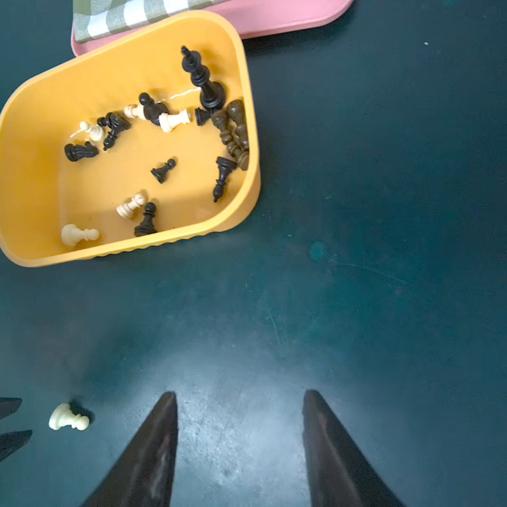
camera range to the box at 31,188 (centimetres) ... 28.5
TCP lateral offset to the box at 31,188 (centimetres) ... 20.3 to the left
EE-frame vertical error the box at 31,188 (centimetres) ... 1.1 up
